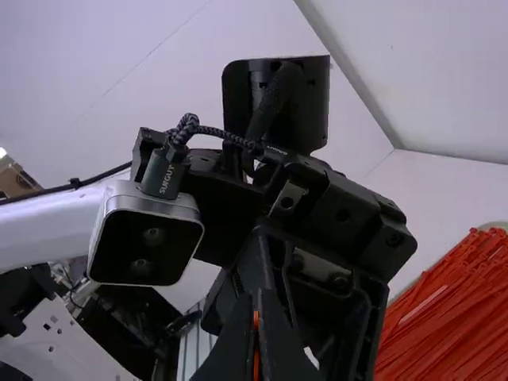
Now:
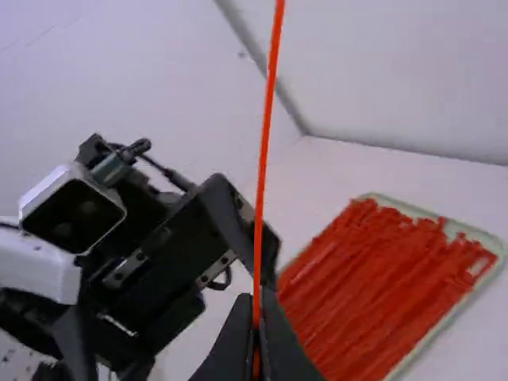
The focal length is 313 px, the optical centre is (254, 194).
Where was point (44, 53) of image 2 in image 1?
[142, 78]
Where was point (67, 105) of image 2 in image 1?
[159, 125]
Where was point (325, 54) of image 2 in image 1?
[433, 60]
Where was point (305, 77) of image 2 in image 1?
[403, 86]
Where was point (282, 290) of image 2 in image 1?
[387, 332]
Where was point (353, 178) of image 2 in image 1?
[468, 203]
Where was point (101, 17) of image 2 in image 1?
[193, 39]
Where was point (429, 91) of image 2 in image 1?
out of view
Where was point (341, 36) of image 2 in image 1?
[460, 38]
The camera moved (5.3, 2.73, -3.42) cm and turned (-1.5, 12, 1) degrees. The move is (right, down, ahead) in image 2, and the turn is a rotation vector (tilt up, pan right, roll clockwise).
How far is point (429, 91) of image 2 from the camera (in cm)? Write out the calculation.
In image 1: out of view, so can't triangulate
Depth: about 50.7 cm
